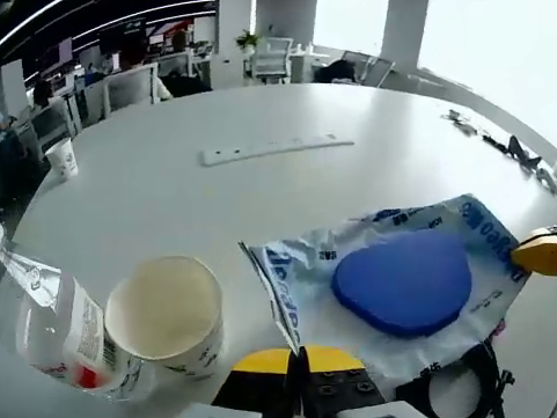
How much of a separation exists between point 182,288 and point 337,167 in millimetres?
319

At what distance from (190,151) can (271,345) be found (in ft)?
1.235

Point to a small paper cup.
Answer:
(64, 158)

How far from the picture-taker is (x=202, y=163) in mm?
395

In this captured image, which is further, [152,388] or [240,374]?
[152,388]

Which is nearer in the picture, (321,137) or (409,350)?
(409,350)

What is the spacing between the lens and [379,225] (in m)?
0.182

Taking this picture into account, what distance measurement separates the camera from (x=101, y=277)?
218 millimetres

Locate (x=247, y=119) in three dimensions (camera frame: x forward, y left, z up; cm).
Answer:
(55.7, 7.5, 21.4)

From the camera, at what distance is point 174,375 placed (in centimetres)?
14.9

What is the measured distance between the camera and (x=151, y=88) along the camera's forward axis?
1.488 m

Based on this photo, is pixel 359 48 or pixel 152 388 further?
pixel 359 48

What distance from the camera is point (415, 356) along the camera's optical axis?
0.100 m

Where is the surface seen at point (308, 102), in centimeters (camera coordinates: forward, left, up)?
(69.6, -8.7, 32.7)

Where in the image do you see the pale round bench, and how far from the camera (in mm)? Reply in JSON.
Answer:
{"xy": [358, 131], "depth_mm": 526}

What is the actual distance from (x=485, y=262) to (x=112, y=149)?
67.7 centimetres

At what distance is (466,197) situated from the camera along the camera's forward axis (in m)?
0.168

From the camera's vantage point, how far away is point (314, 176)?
1.197ft

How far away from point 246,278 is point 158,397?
0.138 meters
